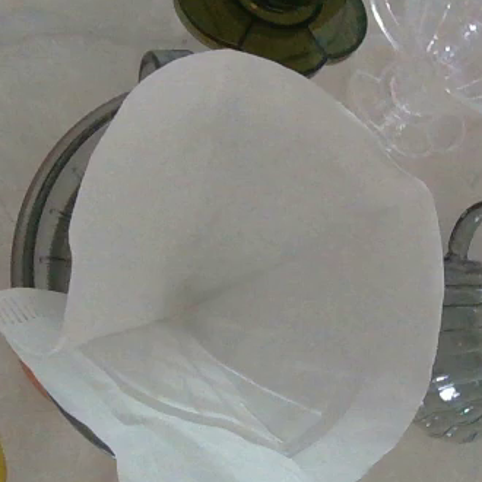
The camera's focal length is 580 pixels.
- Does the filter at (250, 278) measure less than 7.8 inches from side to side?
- Yes.
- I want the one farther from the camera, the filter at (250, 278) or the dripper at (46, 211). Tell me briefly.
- Probably the filter.
